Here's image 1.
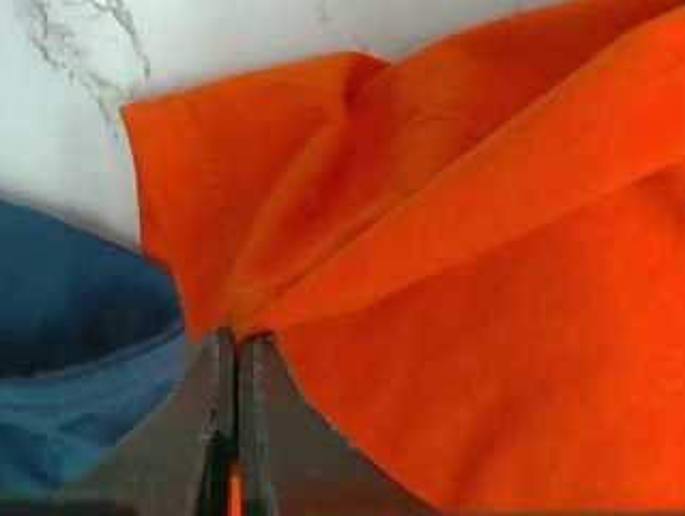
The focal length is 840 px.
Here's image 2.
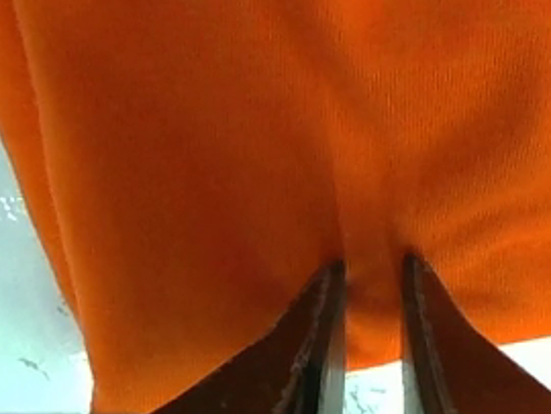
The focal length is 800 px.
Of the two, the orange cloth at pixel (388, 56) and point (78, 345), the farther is point (78, 345).
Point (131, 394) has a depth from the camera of 152 millimetres.
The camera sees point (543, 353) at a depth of 177 millimetres.
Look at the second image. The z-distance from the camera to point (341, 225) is 143 millimetres.
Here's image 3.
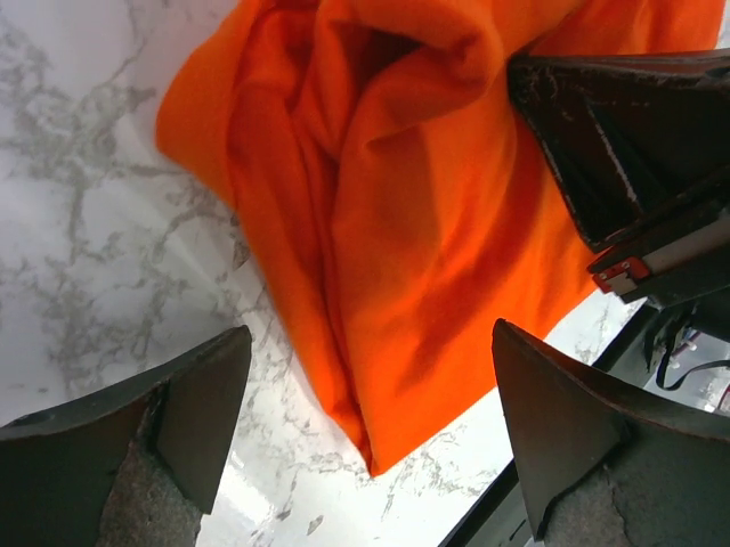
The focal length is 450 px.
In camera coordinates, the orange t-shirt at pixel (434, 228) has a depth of 154 millimetres.
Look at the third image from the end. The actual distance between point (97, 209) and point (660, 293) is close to 160 millimetres.
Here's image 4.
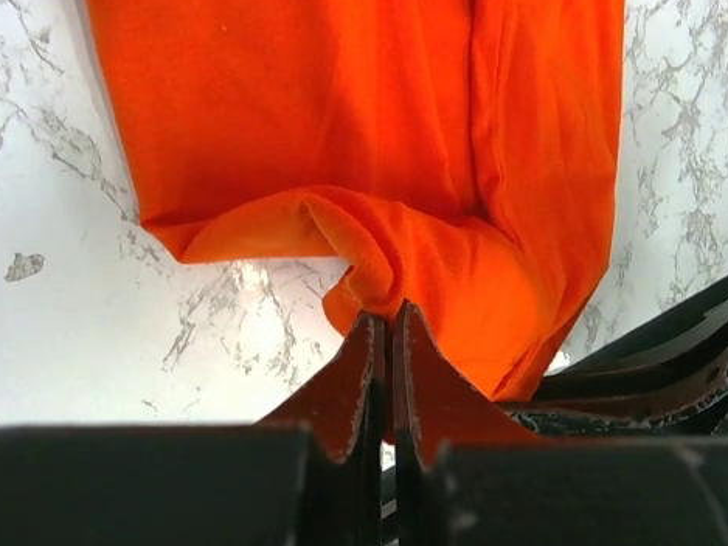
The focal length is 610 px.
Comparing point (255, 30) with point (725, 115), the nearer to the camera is point (255, 30).
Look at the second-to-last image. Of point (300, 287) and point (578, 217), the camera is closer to point (300, 287).
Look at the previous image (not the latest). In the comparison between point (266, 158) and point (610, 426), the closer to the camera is point (610, 426).
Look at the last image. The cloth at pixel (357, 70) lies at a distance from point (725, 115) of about 252 millimetres.
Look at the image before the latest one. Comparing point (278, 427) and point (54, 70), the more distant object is point (278, 427).
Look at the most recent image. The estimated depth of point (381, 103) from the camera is 213 millimetres.
